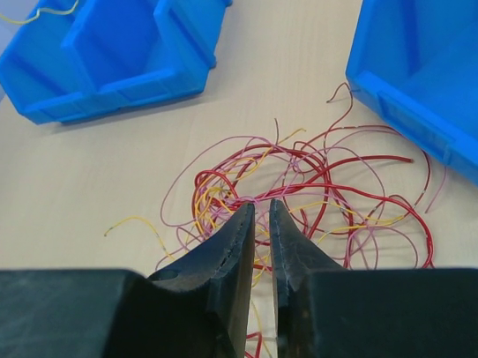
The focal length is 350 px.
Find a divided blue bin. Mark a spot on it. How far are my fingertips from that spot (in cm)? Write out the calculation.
Where the fingertips would meet: at (262, 209), depth: about 14.9 cm
Divided blue bin: at (136, 45), depth: about 53.3 cm
Ahead = object depth - fingertip depth = 53.3 - 14.9 = 38.4 cm
Right of the fingertips: about -20.7 cm
Down from the fingertips: about -20.3 cm
Distance = sqrt(ahead^2 + right^2 + down^2) = sqrt(38.4^2 + (-20.7)^2 + (-20.3)^2) = 48.1 cm
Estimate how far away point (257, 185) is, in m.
0.35
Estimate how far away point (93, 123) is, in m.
0.53
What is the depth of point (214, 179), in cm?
35.7
